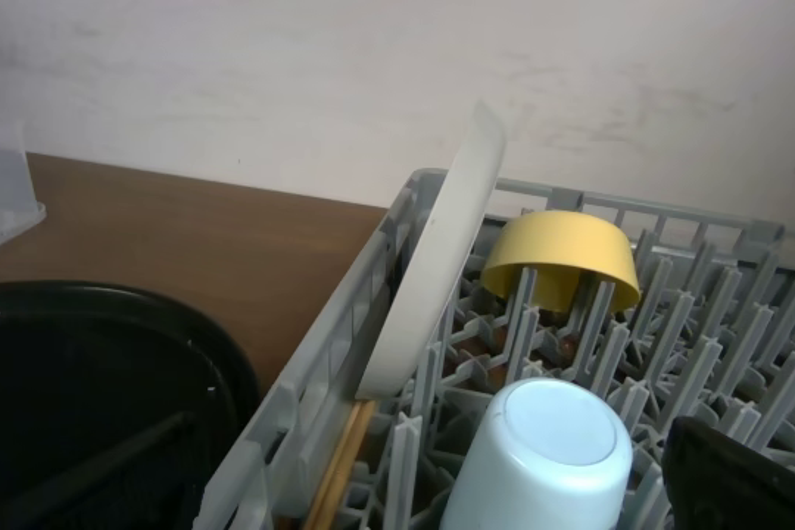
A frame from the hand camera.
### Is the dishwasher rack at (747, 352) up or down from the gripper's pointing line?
Down.

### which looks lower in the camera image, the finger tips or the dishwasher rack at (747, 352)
The finger tips.

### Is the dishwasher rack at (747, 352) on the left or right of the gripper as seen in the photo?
Right.

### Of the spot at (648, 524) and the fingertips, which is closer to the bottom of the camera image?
The spot at (648, 524).

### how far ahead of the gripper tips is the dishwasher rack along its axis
Around 23.0 centimetres.

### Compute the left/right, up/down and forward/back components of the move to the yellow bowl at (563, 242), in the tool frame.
Right 8.6 centimetres, then down 4.9 centimetres, then forward 22.6 centimetres.

